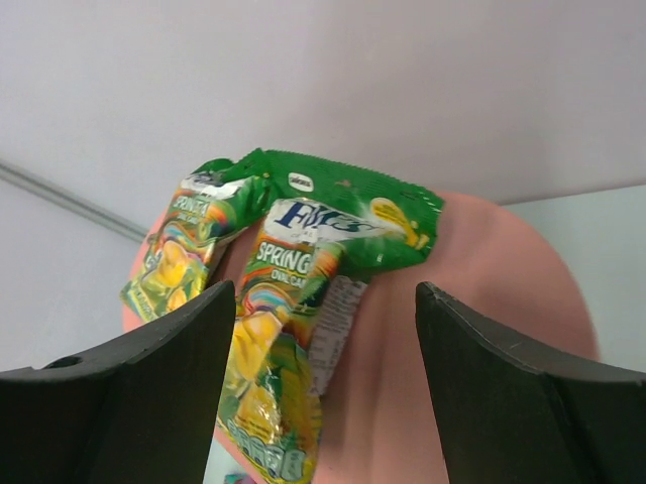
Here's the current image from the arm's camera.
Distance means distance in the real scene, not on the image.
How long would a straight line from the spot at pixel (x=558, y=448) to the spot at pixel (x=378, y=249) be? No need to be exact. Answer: That's roughly 0.13 m.
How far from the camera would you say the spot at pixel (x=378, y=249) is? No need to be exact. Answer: 0.19 m, roughly.
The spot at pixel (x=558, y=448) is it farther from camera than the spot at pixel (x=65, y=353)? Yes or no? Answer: No
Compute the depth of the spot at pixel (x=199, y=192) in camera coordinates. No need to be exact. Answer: Roughly 0.28 m.
